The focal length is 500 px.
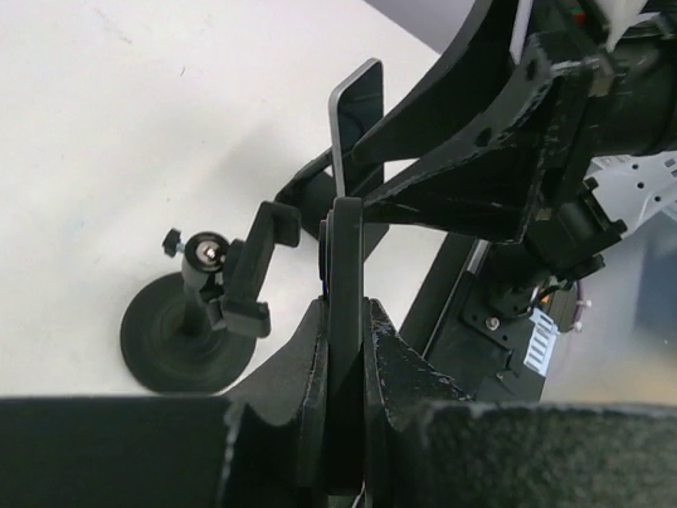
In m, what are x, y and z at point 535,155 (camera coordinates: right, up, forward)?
(0.079, 0.040, 0.195)

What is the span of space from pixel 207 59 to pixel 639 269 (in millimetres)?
609

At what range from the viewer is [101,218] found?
1.470ft

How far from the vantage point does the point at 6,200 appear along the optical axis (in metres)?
0.428

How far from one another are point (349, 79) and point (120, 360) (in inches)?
11.39

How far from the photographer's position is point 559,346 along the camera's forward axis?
55.3cm

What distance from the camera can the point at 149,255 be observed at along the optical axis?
0.448m

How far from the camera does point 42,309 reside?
1.322ft

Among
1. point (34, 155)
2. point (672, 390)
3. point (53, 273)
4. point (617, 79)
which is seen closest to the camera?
point (617, 79)

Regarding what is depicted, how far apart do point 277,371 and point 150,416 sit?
5.8cm

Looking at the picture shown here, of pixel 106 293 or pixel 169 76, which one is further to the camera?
pixel 169 76

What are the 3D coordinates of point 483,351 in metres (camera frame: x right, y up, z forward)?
(0.153, -0.102, 0.513)

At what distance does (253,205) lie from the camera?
1.647 feet

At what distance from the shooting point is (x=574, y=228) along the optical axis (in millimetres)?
441

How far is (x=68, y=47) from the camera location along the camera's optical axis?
1.661ft

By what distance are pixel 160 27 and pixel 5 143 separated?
0.697ft

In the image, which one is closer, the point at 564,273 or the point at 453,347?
the point at 564,273

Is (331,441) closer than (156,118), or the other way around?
(331,441)

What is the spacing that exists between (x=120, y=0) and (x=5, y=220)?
0.287m

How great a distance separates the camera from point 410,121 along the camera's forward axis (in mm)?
256

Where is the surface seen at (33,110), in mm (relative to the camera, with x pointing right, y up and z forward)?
(-286, 135, 467)

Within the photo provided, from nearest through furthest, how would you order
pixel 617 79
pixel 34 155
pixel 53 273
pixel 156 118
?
1. pixel 617 79
2. pixel 53 273
3. pixel 34 155
4. pixel 156 118

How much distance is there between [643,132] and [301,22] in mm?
523
